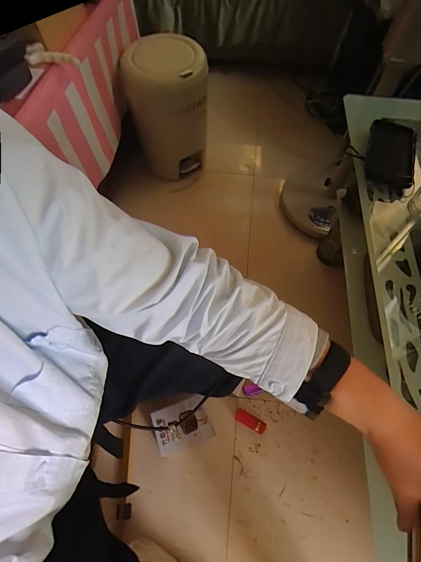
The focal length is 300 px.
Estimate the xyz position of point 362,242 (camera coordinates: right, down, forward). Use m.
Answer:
(0.366, -0.092, 0.731)

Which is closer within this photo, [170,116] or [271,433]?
[271,433]

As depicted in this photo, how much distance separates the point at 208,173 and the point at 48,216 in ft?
2.94

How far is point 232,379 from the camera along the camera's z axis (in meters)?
0.42

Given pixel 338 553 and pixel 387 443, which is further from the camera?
pixel 338 553

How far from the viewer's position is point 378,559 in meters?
0.58

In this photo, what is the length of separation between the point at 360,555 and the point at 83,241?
0.78 m

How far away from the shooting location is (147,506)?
635 millimetres

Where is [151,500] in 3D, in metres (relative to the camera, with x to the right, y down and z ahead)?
(-0.124, 0.463, 0.641)

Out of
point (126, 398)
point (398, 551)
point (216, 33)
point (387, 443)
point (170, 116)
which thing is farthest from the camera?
point (216, 33)

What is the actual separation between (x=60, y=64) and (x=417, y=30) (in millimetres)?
711

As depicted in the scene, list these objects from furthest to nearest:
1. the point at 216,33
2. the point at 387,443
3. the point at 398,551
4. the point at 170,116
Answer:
the point at 216,33 → the point at 170,116 → the point at 398,551 → the point at 387,443

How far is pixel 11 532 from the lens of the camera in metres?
0.23

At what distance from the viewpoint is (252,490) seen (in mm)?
653

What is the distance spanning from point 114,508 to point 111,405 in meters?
0.35

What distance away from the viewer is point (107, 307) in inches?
9.77

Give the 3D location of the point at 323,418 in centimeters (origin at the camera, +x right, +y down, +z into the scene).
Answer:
(26.8, 32.4, 71.8)

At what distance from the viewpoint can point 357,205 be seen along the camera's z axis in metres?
0.68

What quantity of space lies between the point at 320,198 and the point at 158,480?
2.861ft

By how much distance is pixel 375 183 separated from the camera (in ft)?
1.70

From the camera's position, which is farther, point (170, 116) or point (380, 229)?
point (170, 116)

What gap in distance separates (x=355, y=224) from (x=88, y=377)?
2.171 feet

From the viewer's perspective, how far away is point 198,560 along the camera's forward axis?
0.60 meters
